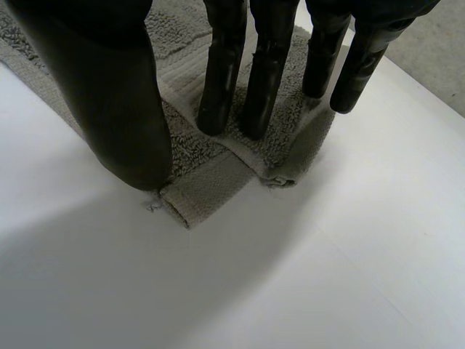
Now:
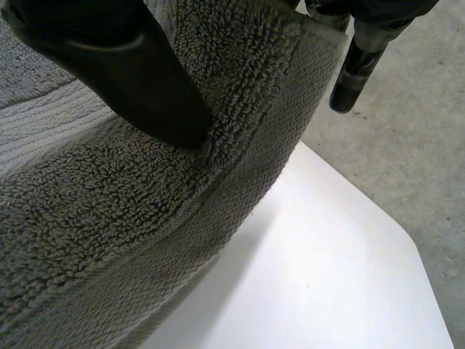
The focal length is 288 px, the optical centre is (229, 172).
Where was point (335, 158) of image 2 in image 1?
out of view
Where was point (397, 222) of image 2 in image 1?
out of view
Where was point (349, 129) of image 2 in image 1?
out of view
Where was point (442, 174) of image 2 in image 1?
out of view
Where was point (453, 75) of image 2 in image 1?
out of view
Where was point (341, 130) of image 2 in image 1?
out of view
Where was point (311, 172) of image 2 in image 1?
[444, 123]
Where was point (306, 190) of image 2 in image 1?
[439, 139]
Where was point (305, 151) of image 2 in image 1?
[436, 103]
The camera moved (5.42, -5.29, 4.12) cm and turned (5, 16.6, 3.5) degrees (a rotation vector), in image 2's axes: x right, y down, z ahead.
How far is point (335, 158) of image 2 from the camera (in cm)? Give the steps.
Match in image 1: out of view, so can't triangulate
Estimated depth ≈ 57.6 cm
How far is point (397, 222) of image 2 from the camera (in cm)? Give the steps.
Match in image 1: out of view, so can't triangulate
Estimated depth ≈ 56.3 cm
